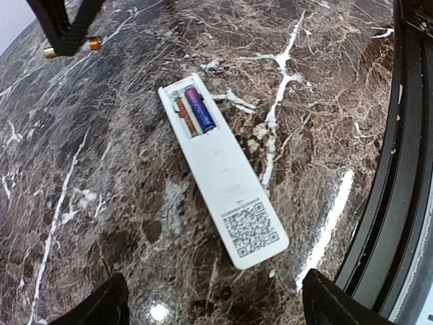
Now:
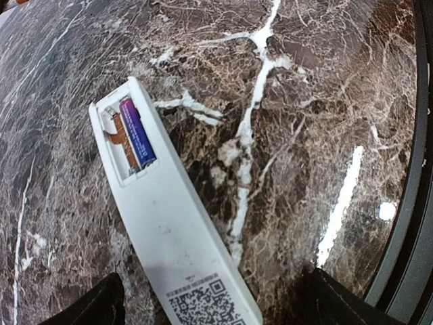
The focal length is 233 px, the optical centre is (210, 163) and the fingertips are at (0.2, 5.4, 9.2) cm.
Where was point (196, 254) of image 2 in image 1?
[244, 185]
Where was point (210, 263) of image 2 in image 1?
[254, 191]
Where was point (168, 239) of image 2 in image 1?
[225, 175]
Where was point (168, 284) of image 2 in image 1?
[223, 207]
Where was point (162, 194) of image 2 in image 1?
[221, 148]
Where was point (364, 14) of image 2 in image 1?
[355, 48]
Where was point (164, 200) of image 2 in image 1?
[223, 151]
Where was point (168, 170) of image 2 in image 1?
[226, 133]
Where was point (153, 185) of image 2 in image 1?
[214, 142]
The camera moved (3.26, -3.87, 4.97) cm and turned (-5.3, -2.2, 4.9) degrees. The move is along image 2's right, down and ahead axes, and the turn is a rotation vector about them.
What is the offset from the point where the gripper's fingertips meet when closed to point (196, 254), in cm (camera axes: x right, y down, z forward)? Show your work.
In image 1: (244, 185)
Lens distortion: small
Without the rotation = (244, 185) rotated by (5.3, 2.2, -4.9) degrees = (254, 160)
Parallax in y = 160 − 254 = -94 px
Pixels from centre = 160 − 163 = -3 px
Depth = (focal length × move down − pixels from centre × move ahead) / parallax = (233 × (-3.87) − (-3) × 4.97) / (-94) = (-901.71 − (-14.91)) / (-94) = -886.8 / (-94) = 9.4 cm
Right of the camera ≈ -0.6 cm
Down from the camera ≈ 3.9 cm
From the fingertips = (right, down, depth) − fingertips = (-0.6, 3.9, 9.4) − (0.2, 5.4, 9.2) = (-0.8, -1.5, 0.2) cm
Between the fingers? maybe
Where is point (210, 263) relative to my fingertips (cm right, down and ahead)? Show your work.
In image 1: (254, 191)
Lens distortion: small
Without the rotation = (254, 191) rotated by (5.3, 2.2, -4.9) degrees = (264, 165)
Parallax in y = 165 − 263 = -98 px
Pixels from centre = 165 − 163 = 2 px
Depth = (focal length × move down − pixels from centre × move ahead) / parallax = (233 × (-3.87) − 2 × 4.97) / (-98) = (-901.71 − 9.94) / (-98) = -911.65 / (-98) = 9.3 cm
Right of the camera ≈ 0.0 cm
Down from the camera ≈ 4.3 cm
From the fingertips = (right, down, depth) − fingertips = (0.0, 4.3, 9.3) − (0.2, 5.4, 9.2) = (-0.2, -1.1, 0.1) cm
Between the fingers? maybe
